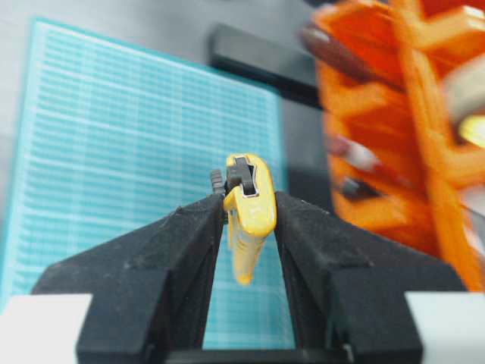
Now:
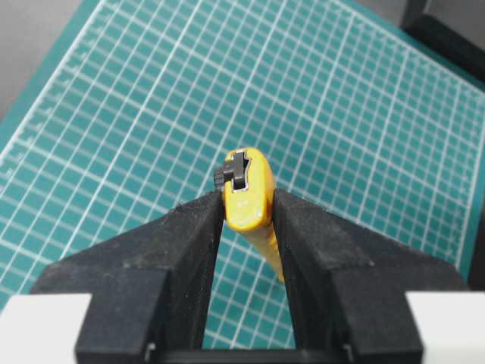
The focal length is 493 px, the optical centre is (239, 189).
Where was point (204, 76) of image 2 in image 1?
[101, 132]
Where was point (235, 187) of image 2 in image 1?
moved
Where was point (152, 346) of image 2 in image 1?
on the gripper
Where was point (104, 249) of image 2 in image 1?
on the gripper
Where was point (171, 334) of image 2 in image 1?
on the gripper
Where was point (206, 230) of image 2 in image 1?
on the gripper
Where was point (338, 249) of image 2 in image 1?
on the gripper
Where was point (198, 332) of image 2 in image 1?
on the gripper
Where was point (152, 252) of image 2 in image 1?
on the gripper
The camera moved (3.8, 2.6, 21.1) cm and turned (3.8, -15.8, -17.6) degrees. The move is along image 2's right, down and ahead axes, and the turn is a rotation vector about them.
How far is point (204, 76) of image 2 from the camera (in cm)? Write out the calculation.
In image 1: (101, 132)
Lens distortion: small
Without the rotation = (101, 132) rotated by (-3.8, 15.8, 17.6) degrees = (256, 149)
Parallax in y = 149 - 76 = 73 px
Pixels from centre = 149 - 189 = -40 px
Depth = (focal length · move down - pixels from centre · move ahead) / parallax = (493 · 2.6 - (-40) · 21.1) / 73 = (1281.8 - (-844)) / 73 = 2125.8 / 73 = 29.1 cm
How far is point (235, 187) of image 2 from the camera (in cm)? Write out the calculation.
In image 1: it moved, so can't triangulate
Estimated depth ≈ 14.6 cm
